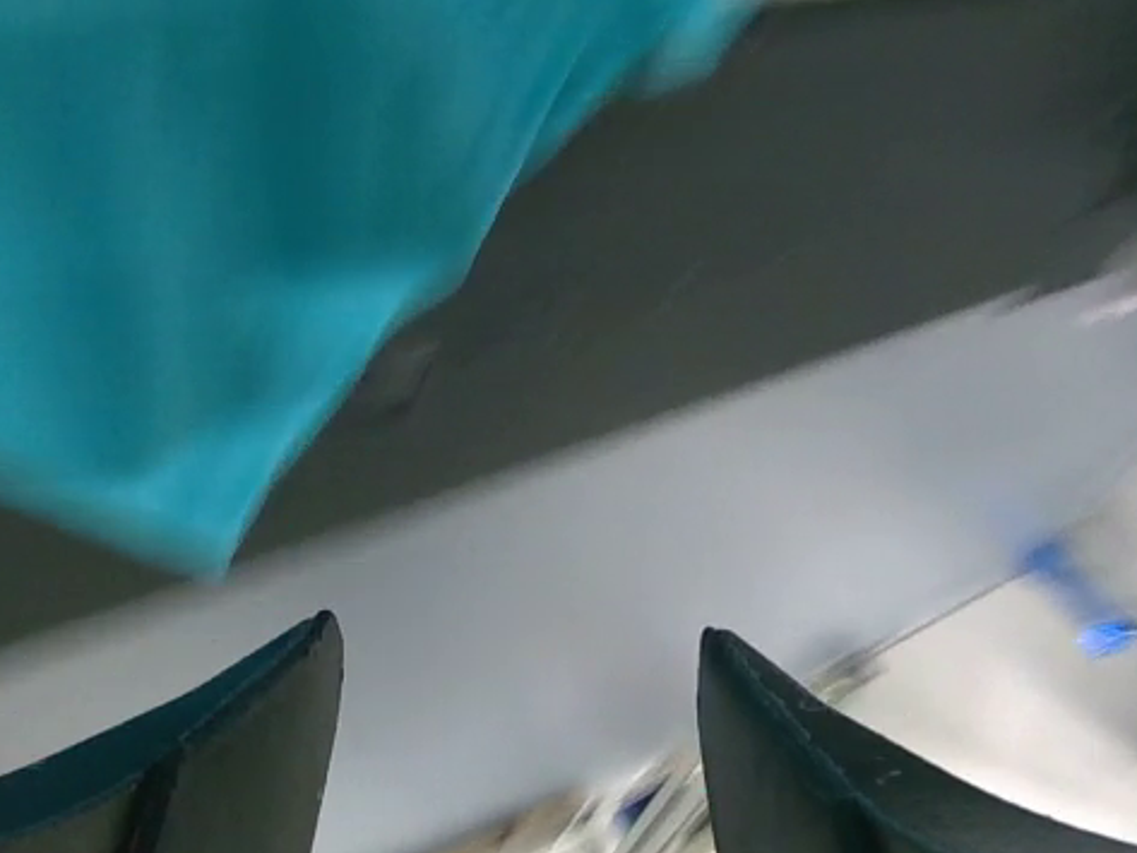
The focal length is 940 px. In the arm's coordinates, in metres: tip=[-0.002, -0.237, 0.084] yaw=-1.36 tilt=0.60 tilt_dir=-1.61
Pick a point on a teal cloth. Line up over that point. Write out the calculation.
Teal cloth: at (121, 200)
Spot straight below the gripper: (334, 375)
Error right in the image ≈ -0.021 m
Error up in the image ≈ 0.049 m
Image right, in the arm's axes = (cos(yaw), sin(yaw)) = (cos(-1.36), sin(-1.36)) = (0.209, -0.978)
Image up, in the arm's axes = (-sin(yaw), cos(yaw)) = (0.978, 0.209)
Move = error right × image right + error up × image up = -0.021 × (0.209, -0.978) + 0.049 × (0.978, 0.209) = (0.044, 0.031) m
Goal = tip + move = (-0.002, -0.237) + (0.044, 0.031) = (0.042, -0.206) m
Length of the move = √(0.044² + 0.031²) = 0.054 m
Lined up before moving (within 0.02 m)? 0.054 ≥ 0.02, so no
